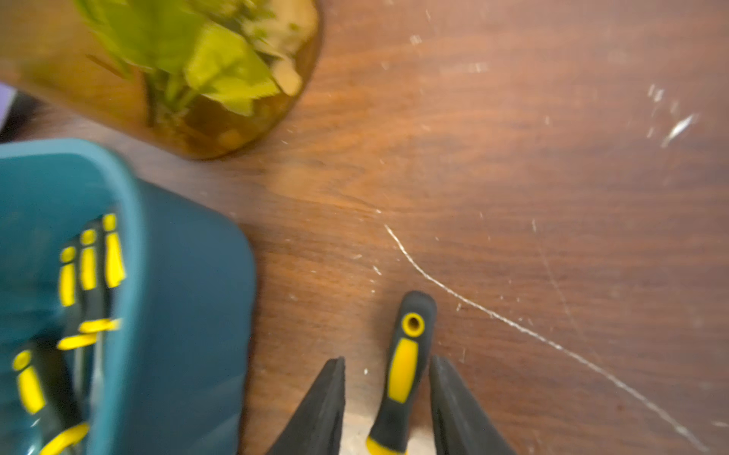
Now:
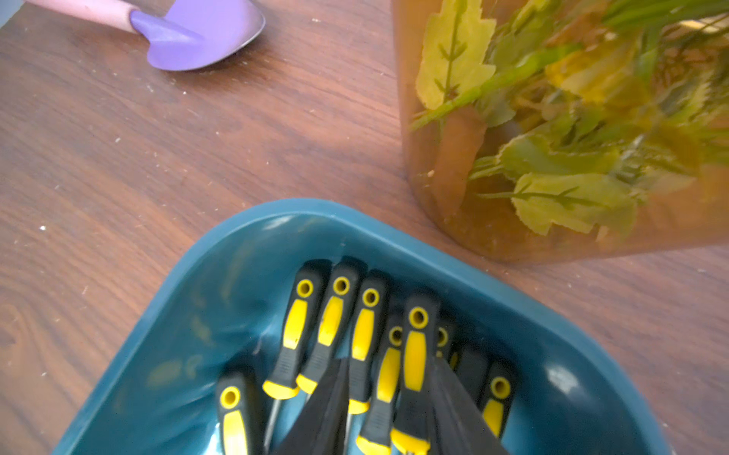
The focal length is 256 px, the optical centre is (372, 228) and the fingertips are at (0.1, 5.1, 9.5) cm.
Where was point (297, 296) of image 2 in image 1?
[63, 263]
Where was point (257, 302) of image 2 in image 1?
[43, 283]
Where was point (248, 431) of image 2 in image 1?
[46, 385]
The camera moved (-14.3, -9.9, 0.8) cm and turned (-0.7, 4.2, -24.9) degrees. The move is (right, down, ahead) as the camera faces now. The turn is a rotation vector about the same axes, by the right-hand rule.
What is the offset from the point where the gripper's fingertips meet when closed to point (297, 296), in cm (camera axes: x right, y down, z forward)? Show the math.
Match in image 1: (63, 263)
Lens distortion: small
Corrected for the turn = (63, 263) rotated by (0.7, -4.2, 24.9) degrees = (29, 112)
Parallax in x = 29 - 297 = -268 px
Pixels from centre = 29 - 372 = -343 px
Depth = (focal length * move right - pixels from centre * move ahead) / parallax = (256 * (-14.3) - (-343) * 0.8) / (-268) = (-3660.8 - (-274.4)) / (-268) = -3386.4 / (-268) = 12.6 cm
Right of the camera ≈ -3.7 cm
Down from the camera ≈ 3.1 cm
From the fingertips = (right, down, depth) - fingertips = (-3.7, 3.1, 12.6) - (0.1, 5.1, 9.5) = (-3.8, -2.0, 3.1) cm
Would closing now pinch that exact spot? no
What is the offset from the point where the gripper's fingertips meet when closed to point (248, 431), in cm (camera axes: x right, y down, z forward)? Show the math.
Match in image 1: (46, 385)
Lens distortion: small
Corrected for the turn = (46, 385) rotated by (0.7, -4.2, 24.9) degrees = (-48, 226)
Parallax in x = -48 - 248 = -296 px
Pixels from centre = -48 - 372 = -420 px
Depth = (focal length * move right - pixels from centre * move ahead) / parallax = (256 * (-14.3) - (-420) * 0.8) / (-296) = (-3660.8 - (-336)) / (-296) = -3324.8 / (-296) = 11.2 cm
Right of the camera ≈ -5.5 cm
Down from the camera ≈ 8.3 cm
From the fingertips = (right, down, depth) - fingertips = (-5.5, 8.3, 11.2) - (0.1, 5.1, 9.5) = (-5.6, 3.2, 1.7) cm
Would closing now pinch that exact spot? no
